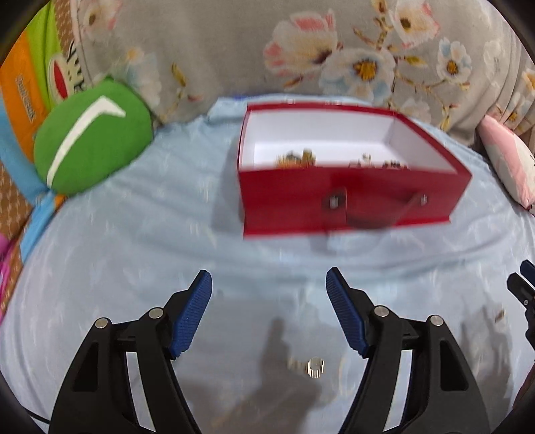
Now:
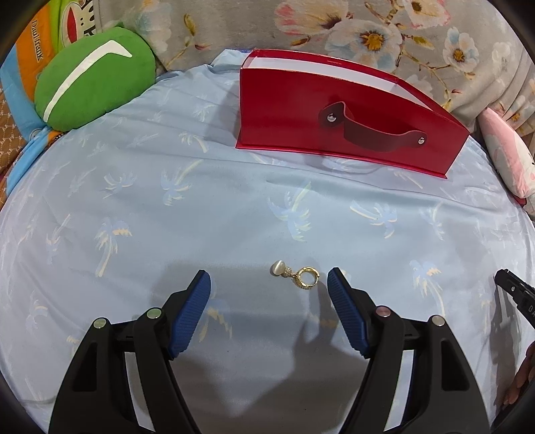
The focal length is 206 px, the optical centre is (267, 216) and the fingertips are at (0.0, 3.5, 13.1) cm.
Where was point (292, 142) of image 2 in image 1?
[296, 224]
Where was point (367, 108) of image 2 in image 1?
[367, 183]
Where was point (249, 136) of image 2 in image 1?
[255, 222]
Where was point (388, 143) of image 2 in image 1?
[390, 218]
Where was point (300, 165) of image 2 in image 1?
[305, 254]
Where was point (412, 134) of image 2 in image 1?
[414, 199]
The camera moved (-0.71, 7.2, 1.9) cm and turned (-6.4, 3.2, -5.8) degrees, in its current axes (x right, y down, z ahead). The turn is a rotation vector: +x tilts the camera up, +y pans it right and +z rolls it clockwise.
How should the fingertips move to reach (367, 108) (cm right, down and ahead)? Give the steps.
Same point in image 1: (367, 183)
Lens distortion: too large to triangulate
Depth: about 17.5 cm
Right of the camera: about 10.4 cm
Down from the camera: about -11.4 cm
From the fingertips = (right, down, depth) - fingertips = (10.4, -11.4, 17.5) - (0.0, 3.5, 13.1) = (10.4, -14.9, 4.4) cm
If I closed now, would that point be between the fingertips? no
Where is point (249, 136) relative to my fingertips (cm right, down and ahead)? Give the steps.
Same point in image 1: (255, 222)
Lens distortion: too large to triangulate
Depth: about 21.4 cm
Right of the camera: about -1.9 cm
Down from the camera: about -8.9 cm
From the fingertips = (right, down, depth) - fingertips = (-1.9, -8.9, 21.4) - (0.0, 3.5, 13.1) = (-1.9, -12.4, 8.3) cm
If I closed now, would that point be between the fingertips? no
